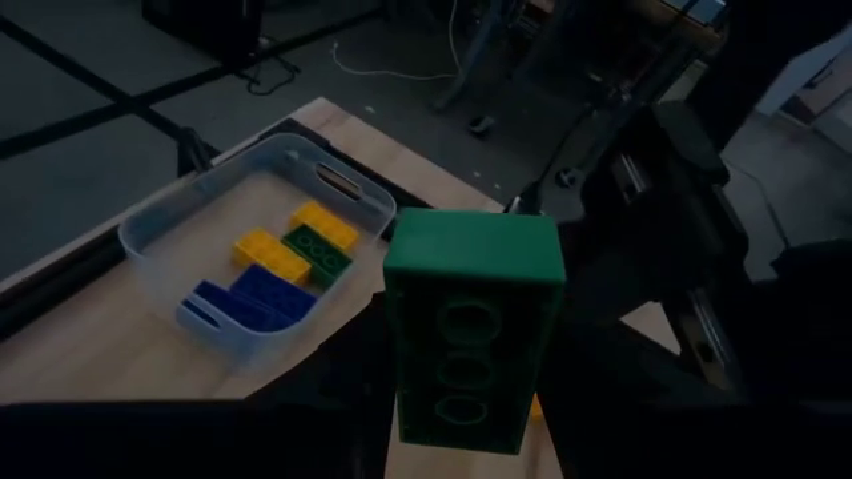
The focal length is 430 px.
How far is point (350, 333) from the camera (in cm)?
8.1
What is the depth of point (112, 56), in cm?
179.8
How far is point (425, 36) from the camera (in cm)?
315.3
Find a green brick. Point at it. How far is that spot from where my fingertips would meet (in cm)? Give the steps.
Where the fingertips would meet: pixel (468, 318), depth ≈ 11.0 cm
Green brick: pixel (474, 266), depth ≈ 7.6 cm
Forward = object depth − fingertip depth = 7.6 − 11.0 = -3.4 cm
Right of the fingertips ≈ -0.2 cm
Down from the fingertips ≈ -1.5 cm
Total distance = √(forward² + right² + down²) = √((-3.4)² + (-0.2)² + (-1.5)²) = 3.7 cm
